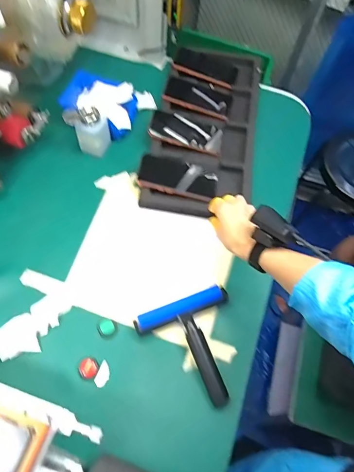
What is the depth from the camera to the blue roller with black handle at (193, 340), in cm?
60.3
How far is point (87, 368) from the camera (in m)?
0.590
